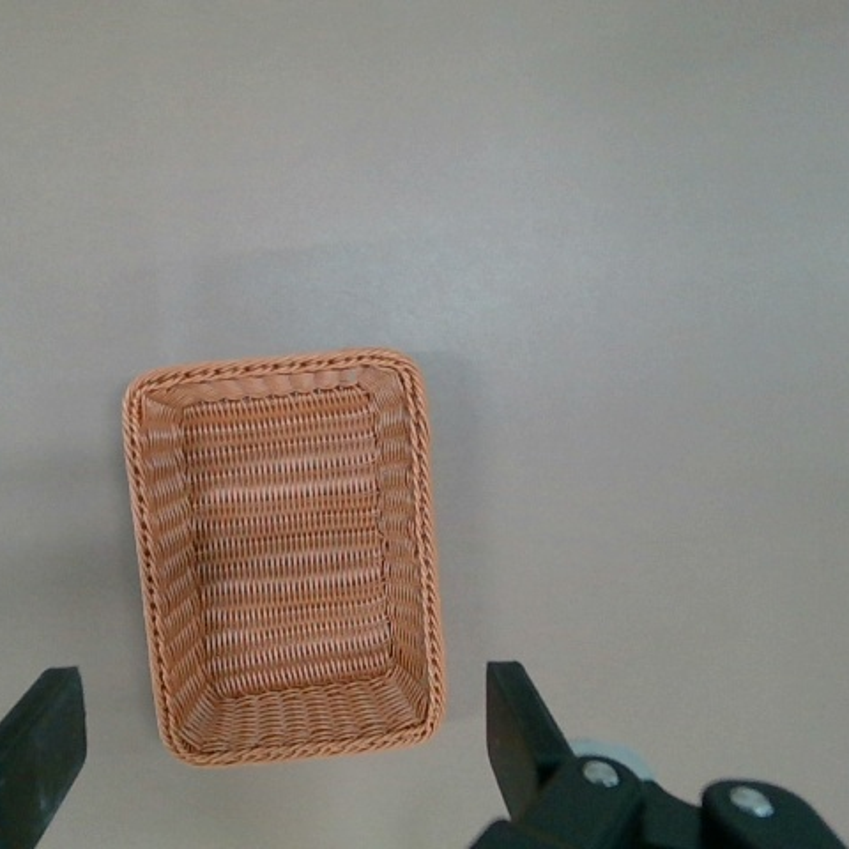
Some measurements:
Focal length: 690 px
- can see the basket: Yes.
